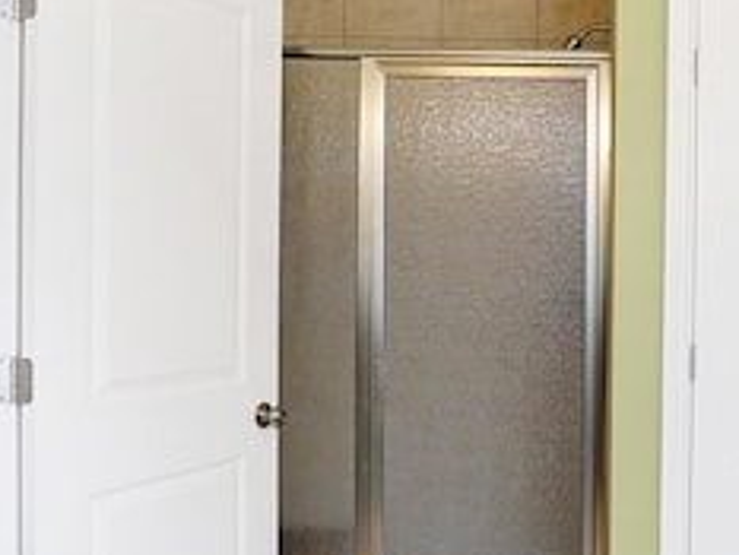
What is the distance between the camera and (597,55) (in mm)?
2543

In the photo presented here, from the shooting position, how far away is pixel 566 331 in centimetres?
264

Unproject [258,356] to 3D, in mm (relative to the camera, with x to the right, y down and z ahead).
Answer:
(-255, 201, 2588)

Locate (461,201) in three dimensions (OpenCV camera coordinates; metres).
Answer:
(0.27, -0.21, 2.69)

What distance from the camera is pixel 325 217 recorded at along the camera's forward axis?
279 centimetres

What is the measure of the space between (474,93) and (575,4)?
2.87ft

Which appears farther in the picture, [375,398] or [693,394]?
[375,398]

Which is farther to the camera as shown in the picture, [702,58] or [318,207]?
[318,207]

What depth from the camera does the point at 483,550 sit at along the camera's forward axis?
271 centimetres

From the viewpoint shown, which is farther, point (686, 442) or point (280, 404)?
point (280, 404)

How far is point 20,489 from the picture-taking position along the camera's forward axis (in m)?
2.11

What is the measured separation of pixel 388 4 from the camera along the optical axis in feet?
11.3

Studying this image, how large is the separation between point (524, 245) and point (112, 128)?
3.52 ft

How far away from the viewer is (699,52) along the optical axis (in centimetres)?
225

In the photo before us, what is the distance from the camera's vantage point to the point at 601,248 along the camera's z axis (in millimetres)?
2587

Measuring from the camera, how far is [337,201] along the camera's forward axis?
2.78m

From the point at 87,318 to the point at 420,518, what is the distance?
1.10 meters

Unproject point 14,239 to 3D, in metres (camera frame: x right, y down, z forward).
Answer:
(-0.65, -0.08, 2.10)

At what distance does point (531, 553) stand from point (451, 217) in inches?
38.4

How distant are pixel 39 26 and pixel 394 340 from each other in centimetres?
118

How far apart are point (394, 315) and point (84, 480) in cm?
92
